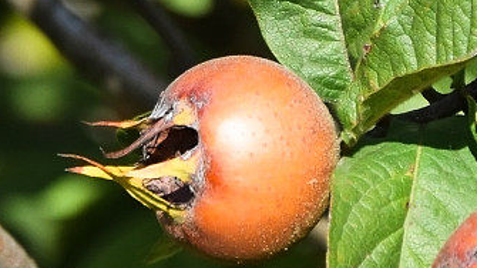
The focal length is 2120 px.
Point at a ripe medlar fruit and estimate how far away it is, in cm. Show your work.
Pixel: (232, 158)
Edge pixels: (73, 170), (338, 144)
Size in pixels = √((338 − 73)² + (170 − 144)²) = 266 px
True size ≈ 3.8 cm
Depth = focal length × true size / size in pixels = 2120 × 3.8 / 266 = 30.3 cm
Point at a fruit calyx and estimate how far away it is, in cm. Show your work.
Pixel: (154, 161)
Edge pixels: (67, 168), (200, 156)
Size in pixels = √((200 − 67)² + (168 − 156)²) = 134 px
True size ≈ 1.9 cm
Depth = focal length × true size / size in pixels = 2120 × 1.9 / 134 = 30.1 cm
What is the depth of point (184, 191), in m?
0.31
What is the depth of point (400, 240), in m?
0.32
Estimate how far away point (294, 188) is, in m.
0.31
